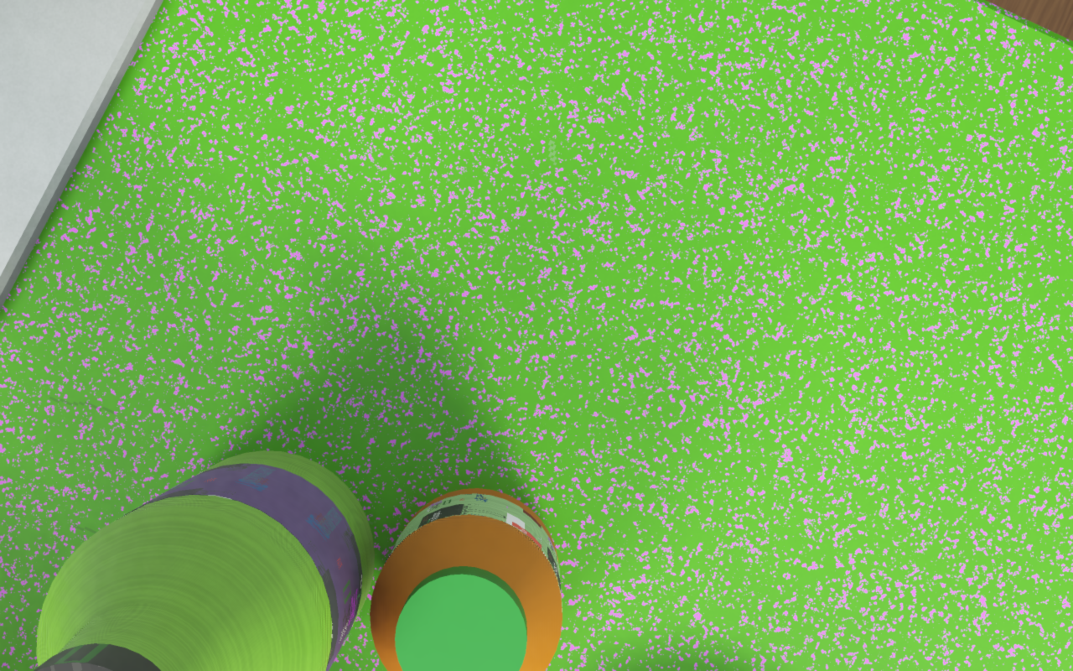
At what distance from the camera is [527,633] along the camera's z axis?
465mm

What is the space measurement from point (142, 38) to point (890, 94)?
20.8 centimetres

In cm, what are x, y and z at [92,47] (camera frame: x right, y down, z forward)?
(-12.1, -7.8, 53.9)

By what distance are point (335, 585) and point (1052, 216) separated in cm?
23.2

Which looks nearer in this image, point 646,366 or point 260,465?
point 260,465

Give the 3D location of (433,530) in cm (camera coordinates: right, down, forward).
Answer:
(-2.5, 4.7, 47.9)

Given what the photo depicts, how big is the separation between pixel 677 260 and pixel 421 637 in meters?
0.15

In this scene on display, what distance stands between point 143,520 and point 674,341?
0.19 m

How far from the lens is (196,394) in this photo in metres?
0.55

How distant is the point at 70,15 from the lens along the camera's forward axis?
1.767 ft

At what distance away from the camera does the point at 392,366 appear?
553 mm

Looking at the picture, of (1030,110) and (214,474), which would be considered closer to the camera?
(214,474)

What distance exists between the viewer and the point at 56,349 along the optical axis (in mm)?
553

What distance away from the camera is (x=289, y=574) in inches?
16.25

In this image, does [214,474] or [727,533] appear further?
[727,533]

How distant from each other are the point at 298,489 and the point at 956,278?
0.19 m

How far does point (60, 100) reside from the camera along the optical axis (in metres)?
0.54

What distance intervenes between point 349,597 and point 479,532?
3.6 cm

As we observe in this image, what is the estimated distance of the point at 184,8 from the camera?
550 millimetres

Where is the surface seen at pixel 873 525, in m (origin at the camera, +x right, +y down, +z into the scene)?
(0.094, 0.053, 0.554)

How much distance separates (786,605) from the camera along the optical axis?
555 mm
